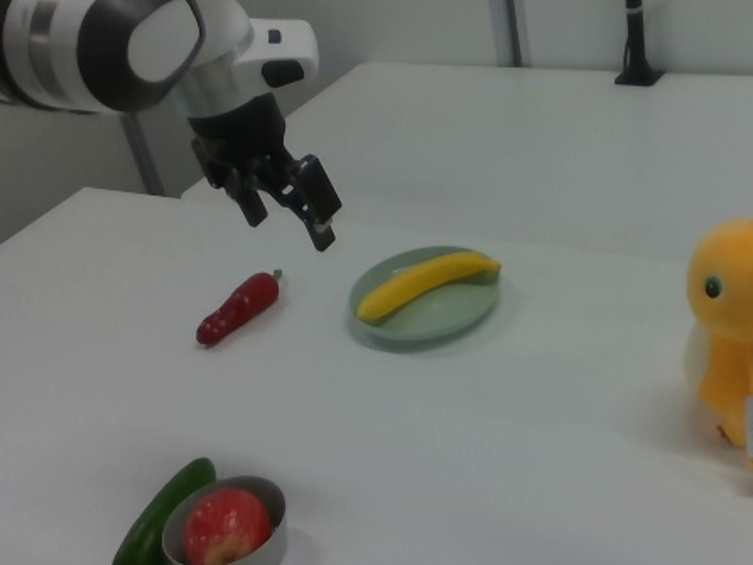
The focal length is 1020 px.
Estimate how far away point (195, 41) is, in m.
0.754
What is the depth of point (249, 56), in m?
0.817
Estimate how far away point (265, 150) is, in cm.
87.9
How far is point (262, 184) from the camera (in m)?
0.907
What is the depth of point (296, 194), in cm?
91.7
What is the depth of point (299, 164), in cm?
88.1
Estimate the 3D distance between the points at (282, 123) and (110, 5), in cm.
21.5
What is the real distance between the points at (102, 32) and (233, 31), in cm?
13.2
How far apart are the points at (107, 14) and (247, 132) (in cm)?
18.1
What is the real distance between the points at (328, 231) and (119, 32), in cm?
29.2
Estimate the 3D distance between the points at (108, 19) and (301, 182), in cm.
22.6
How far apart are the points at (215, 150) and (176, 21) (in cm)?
15.8
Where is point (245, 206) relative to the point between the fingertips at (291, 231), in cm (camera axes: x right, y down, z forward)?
-4.4, -2.4, 0.1
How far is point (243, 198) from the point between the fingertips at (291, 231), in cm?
5.5
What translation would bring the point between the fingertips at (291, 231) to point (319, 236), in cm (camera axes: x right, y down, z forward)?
3.5, 0.7, -4.2
